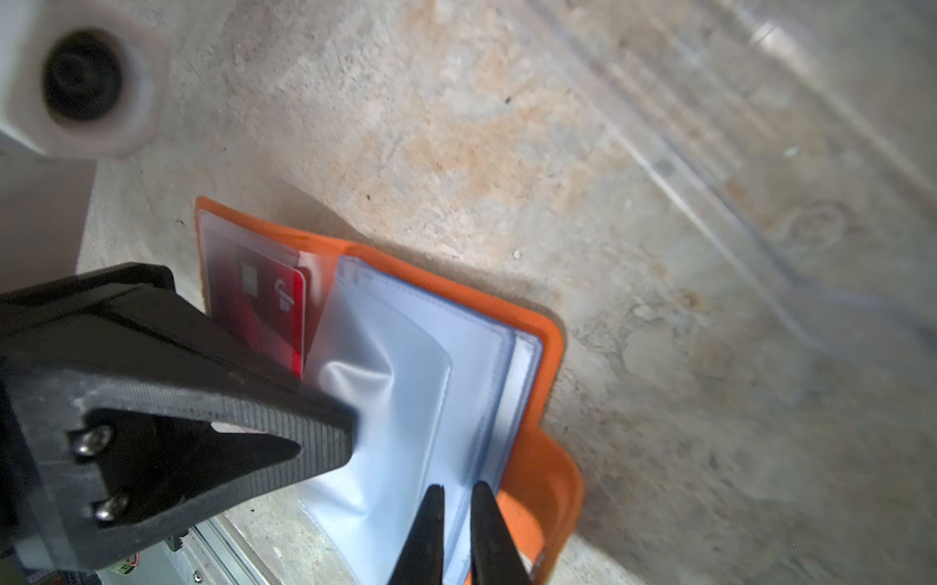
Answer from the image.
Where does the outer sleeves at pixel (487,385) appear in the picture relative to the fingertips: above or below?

above

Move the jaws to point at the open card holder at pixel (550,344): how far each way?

27 millimetres to the right, 42 millimetres up

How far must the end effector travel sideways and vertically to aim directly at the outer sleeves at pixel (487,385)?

11 millimetres to the right, 31 millimetres up

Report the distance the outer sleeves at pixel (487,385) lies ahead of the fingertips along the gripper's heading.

10 millimetres

